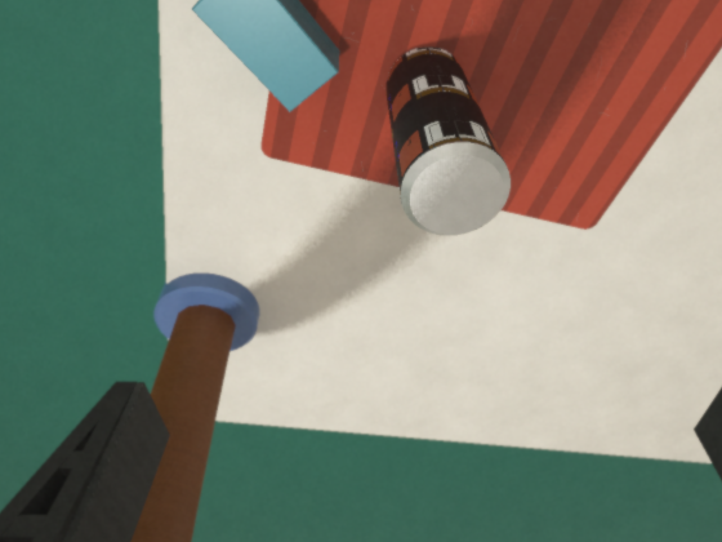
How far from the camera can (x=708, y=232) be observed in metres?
0.424

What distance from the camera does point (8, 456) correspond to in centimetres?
211.1

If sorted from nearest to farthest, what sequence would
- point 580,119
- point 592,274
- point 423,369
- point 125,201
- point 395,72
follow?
1. point 395,72
2. point 580,119
3. point 592,274
4. point 423,369
5. point 125,201

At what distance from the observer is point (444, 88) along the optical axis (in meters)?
0.264

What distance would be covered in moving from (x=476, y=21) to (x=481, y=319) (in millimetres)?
282

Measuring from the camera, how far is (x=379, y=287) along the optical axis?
0.461m

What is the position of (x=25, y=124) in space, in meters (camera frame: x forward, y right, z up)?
(1.148, -0.744, 0.326)

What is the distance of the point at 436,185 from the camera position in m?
0.230

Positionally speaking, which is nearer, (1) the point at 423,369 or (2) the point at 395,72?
(2) the point at 395,72

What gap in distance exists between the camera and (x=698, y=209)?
1.334 ft

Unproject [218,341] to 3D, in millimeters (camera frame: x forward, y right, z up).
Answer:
(425, -118, -59)

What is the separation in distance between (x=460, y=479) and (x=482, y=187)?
2.430 metres

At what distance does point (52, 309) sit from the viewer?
5.066 ft

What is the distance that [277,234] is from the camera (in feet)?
1.370

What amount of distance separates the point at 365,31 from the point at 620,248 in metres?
0.291

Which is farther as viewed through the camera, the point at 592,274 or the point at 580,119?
the point at 592,274

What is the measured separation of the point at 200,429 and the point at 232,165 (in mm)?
191

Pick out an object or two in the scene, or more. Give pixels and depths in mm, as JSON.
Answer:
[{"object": "can", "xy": [442, 146], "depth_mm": 220}, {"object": "box", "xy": [268, 29], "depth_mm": 274}]
